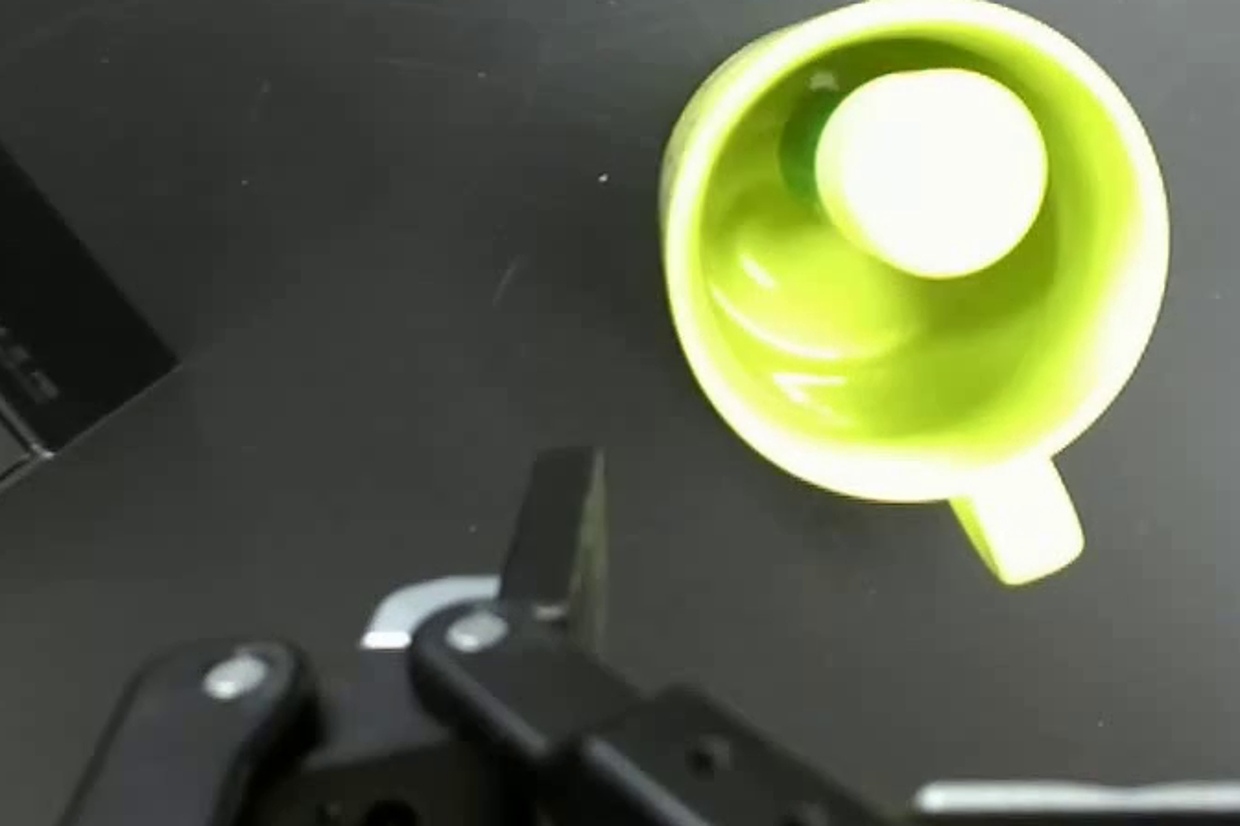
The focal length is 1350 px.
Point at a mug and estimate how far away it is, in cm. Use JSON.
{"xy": [906, 386], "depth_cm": 29.4}
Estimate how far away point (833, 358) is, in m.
0.315
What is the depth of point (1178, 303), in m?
0.335
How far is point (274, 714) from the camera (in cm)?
10.2
